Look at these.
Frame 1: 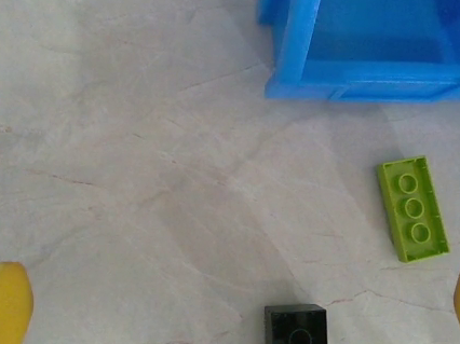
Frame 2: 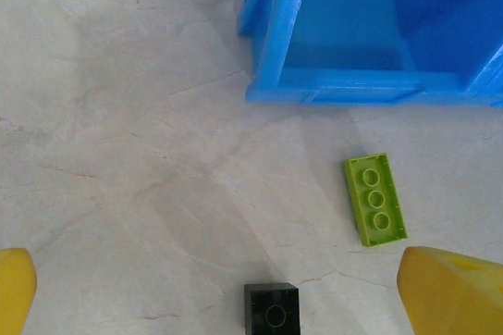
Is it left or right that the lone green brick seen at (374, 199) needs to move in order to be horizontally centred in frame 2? left
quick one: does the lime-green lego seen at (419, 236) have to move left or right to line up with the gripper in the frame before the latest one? left
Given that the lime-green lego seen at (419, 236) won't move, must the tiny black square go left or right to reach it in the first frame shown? right
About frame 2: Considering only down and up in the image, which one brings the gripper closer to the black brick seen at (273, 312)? down
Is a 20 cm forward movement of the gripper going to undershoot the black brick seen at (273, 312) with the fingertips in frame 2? no
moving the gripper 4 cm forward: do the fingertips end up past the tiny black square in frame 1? no
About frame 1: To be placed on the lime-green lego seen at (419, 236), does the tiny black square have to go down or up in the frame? up
